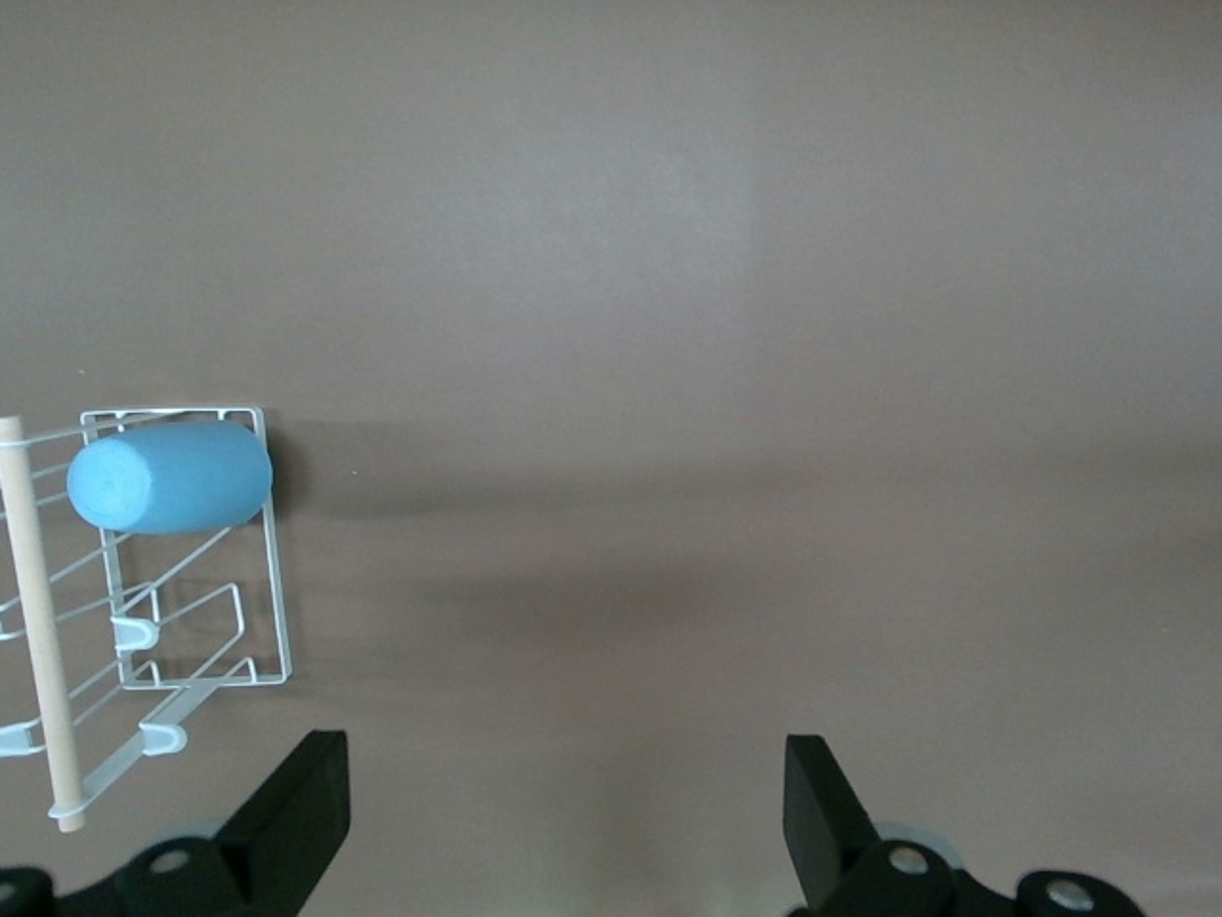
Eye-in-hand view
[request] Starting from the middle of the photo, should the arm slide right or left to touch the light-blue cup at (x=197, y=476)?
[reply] left
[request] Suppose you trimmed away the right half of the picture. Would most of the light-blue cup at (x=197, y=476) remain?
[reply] yes
